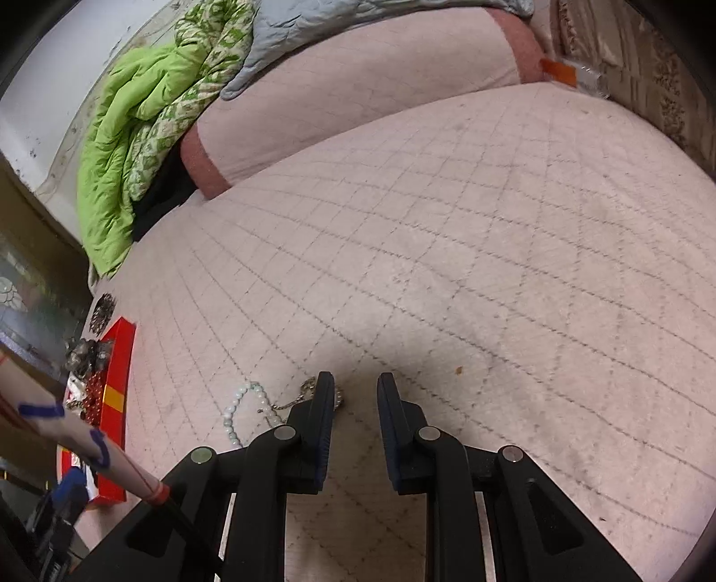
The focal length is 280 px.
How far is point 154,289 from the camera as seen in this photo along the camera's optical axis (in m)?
0.36

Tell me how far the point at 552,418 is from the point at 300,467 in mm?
116

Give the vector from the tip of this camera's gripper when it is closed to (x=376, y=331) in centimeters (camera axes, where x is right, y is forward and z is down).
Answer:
(1.3, 4.0, -2.2)

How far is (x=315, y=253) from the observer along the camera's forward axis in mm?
233

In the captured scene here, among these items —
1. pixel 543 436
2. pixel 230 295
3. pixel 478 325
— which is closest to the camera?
pixel 543 436

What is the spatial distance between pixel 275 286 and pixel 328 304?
62 millimetres

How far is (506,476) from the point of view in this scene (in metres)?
0.06

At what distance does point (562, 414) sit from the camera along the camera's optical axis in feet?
0.32

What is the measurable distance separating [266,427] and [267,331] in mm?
76

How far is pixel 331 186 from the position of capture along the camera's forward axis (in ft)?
0.94

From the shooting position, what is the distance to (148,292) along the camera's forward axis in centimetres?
36.9

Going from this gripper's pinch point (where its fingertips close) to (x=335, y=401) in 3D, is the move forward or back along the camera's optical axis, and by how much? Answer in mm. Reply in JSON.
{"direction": "forward", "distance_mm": 21}

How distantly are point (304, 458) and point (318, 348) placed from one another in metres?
0.11

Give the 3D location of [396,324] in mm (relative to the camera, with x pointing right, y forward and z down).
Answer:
(26, 166, 10)

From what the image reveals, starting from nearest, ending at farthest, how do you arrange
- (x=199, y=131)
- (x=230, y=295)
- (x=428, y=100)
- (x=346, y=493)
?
(x=346, y=493) < (x=230, y=295) < (x=428, y=100) < (x=199, y=131)

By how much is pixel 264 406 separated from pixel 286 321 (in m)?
0.07

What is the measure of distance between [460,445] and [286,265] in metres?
0.21

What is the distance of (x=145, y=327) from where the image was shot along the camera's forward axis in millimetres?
308

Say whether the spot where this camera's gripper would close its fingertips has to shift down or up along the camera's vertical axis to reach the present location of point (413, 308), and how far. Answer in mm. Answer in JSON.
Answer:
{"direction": "up", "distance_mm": 37}

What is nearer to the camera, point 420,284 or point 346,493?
point 346,493

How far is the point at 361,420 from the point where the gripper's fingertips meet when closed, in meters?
0.03

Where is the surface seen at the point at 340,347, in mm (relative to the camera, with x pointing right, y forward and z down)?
(-8, 173, 24)

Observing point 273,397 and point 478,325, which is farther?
point 273,397

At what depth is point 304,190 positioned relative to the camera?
308mm

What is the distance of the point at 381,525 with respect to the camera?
10.4 centimetres

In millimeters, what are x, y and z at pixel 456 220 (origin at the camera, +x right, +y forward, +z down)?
(78, 189, -66)

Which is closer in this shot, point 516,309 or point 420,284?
point 516,309
